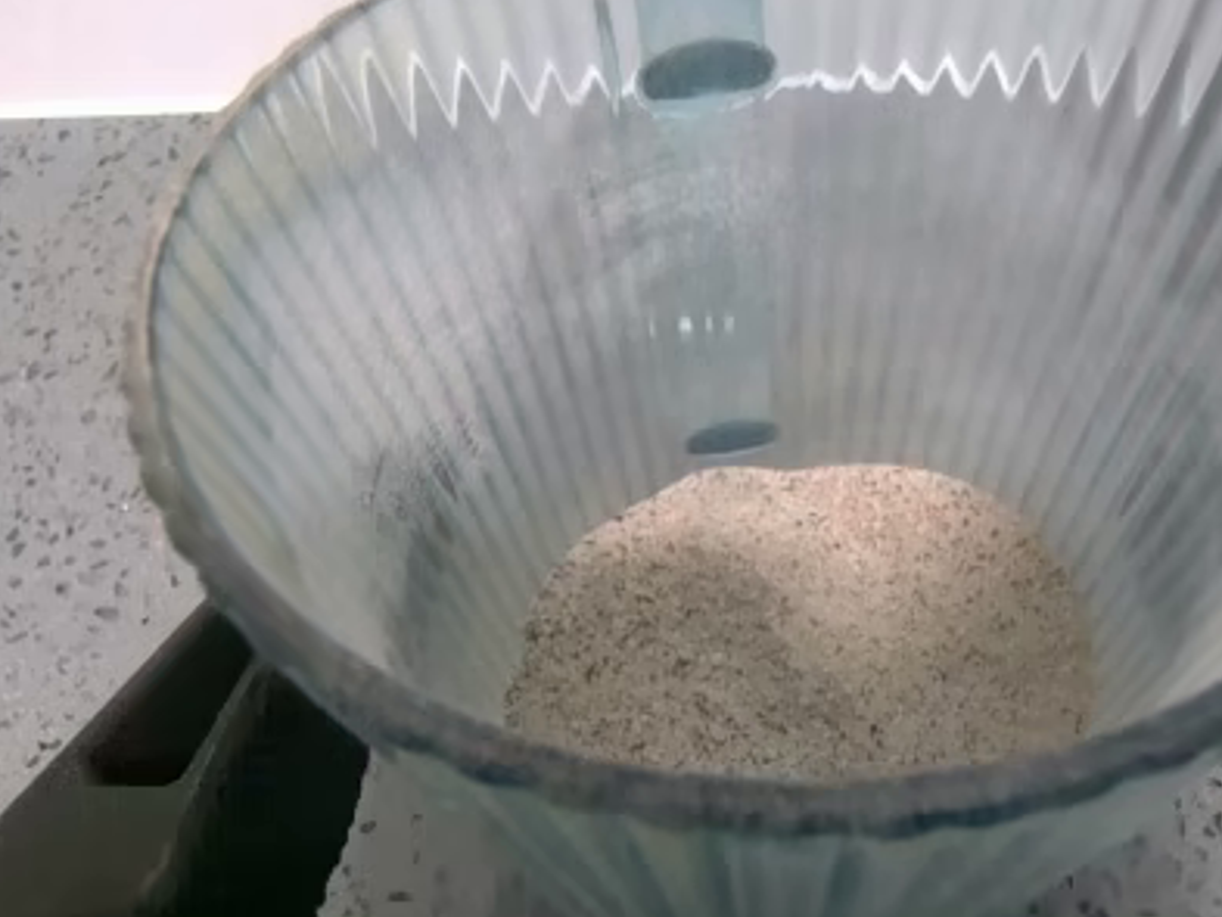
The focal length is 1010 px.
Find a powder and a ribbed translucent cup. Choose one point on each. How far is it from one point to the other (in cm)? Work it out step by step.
Powder: at (810, 623), depth: about 15.9 cm
Ribbed translucent cup: at (1040, 315), depth: about 13.5 cm
Difference across the image: about 5.2 cm
Depth difference = 15.9 - 13.5 = 2.4 cm
Total distance = sqrt(difference across the image^2 + depth difference^2) = sqrt(5.2^2 + 2.4^2) = 5.7 cm
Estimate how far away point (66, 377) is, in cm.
21.3
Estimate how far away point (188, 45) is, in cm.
25.7
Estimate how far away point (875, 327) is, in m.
0.15
